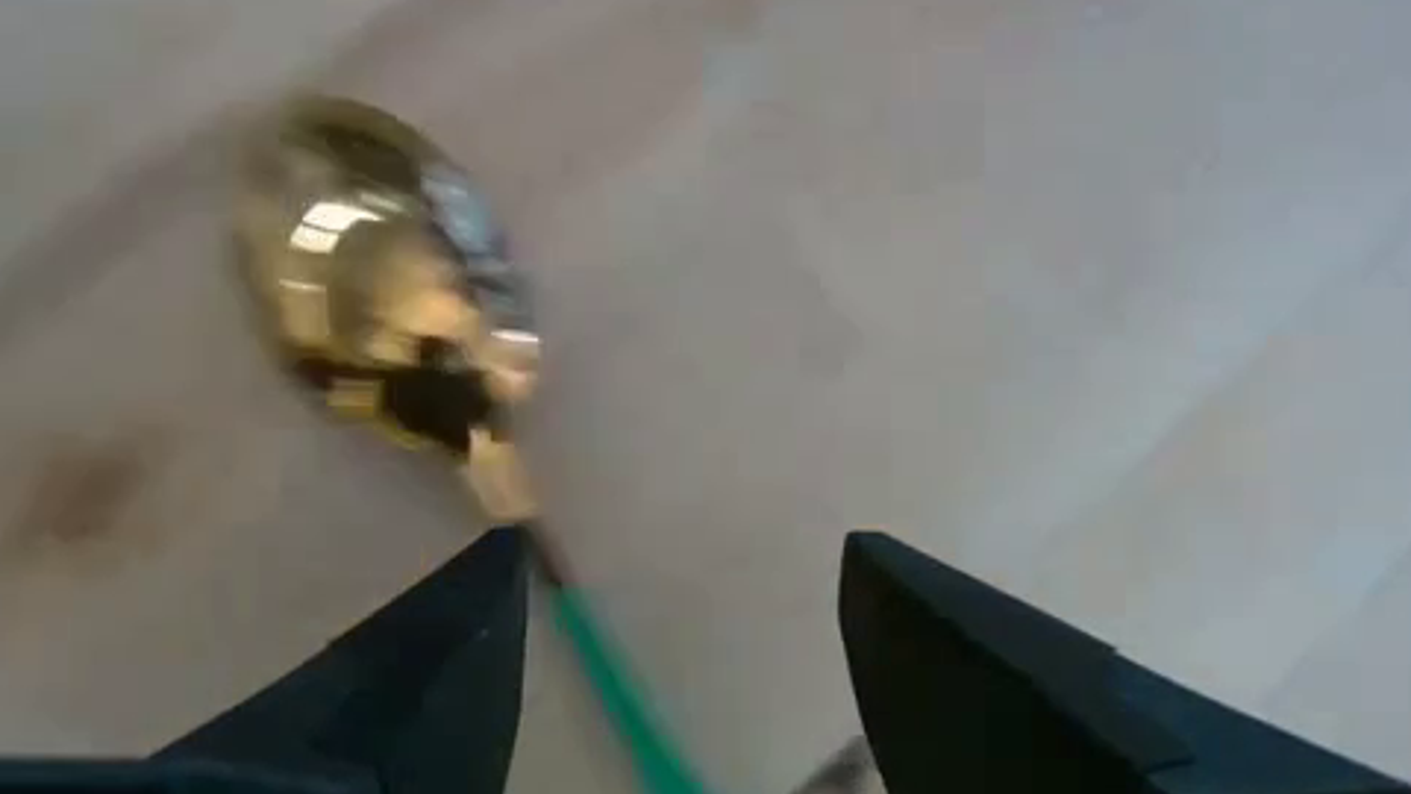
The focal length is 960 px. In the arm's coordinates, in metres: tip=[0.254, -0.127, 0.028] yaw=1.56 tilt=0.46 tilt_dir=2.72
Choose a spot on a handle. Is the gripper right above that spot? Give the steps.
Handle: at (621, 704)
Spot straight below the gripper: (601, 548)
Error right in the picture ≈ 0.003 m
Error up in the picture ≈ -0.022 m
Picture right, in the arm's axes = (cos(yaw), sin(yaw)) = (cos(1.56), sin(1.56)) = (0.011, 1.000)
Picture up, in the arm's axes = (-sin(yaw), cos(yaw)) = (-1.000, 0.011)
Move = error right * picture right + error up * picture up = 0.003 * (0.011, 1.000) + (-0.022) * (-1.000, 0.011) = (0.022, 0.003) m
New position = tip + move = (0.254, -0.127) + (0.022, 0.003) = (0.276, -0.124) m
Length of the move = sqrt(0.022^2 + 0.003^2) = 0.022 m
Lined up (within 0.02 m)? 0.022 >= 0.02, so no
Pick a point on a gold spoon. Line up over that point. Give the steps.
Gold spoon: at (392, 280)
Spot straight below the gripper: (601, 548)
Error right in the picture ≈ -0.030 m
Error up in the picture ≈ 0.038 m
Picture right, in the arm's axes = (cos(yaw), sin(yaw)) = (cos(1.56), sin(1.56)) = (0.011, 1.000)
Picture up, in the arm's axes = (-sin(yaw), cos(yaw)) = (-1.000, 0.011)
Move = error right * picture right + error up * picture up = -0.030 * (0.011, 1.000) + 0.038 * (-1.000, 0.011) = (-0.038, -0.030) m
New position = tip + move = (0.254, -0.127) + (-0.038, -0.030) = (0.216, -0.157) m
Length of the move = sqrt((-0.038)^2 + (-0.030)^2) = 0.048 m
Lined up already (within 0.02 m)? 0.048 >= 0.02, so no
